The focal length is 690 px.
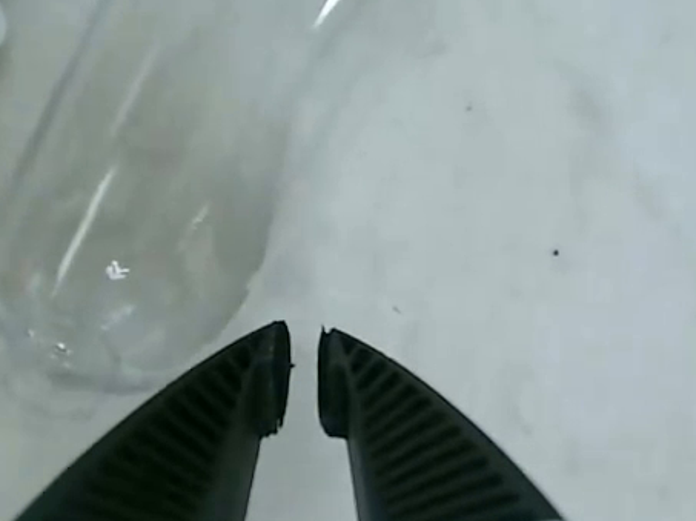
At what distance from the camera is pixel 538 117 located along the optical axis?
0.127m

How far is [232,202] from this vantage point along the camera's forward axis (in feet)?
0.443

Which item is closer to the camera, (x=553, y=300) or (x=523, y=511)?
(x=523, y=511)

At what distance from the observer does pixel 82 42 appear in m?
0.122

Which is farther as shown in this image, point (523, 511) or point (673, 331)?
point (673, 331)

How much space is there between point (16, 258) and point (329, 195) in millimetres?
66

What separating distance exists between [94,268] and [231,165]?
0.037 meters

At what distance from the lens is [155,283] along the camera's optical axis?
14.3 centimetres

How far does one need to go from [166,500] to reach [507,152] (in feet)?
0.276

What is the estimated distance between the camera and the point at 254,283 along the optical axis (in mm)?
142

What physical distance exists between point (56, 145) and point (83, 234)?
0.018 metres

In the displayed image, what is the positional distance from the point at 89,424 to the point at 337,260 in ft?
0.234

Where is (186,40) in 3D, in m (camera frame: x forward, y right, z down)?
(0.122, -0.029, -0.039)

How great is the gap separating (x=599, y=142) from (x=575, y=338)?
0.042 meters

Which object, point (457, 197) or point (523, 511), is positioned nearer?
point (523, 511)

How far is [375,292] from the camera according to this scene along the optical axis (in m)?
0.142

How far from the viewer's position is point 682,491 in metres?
0.163

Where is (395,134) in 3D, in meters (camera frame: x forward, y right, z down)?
(0.129, 0.009, -0.023)

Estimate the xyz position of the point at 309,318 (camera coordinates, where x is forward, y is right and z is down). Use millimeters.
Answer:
(145, -8, 12)

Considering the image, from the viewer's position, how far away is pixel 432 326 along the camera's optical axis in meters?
0.146

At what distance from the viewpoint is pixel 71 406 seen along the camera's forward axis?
0.156 meters
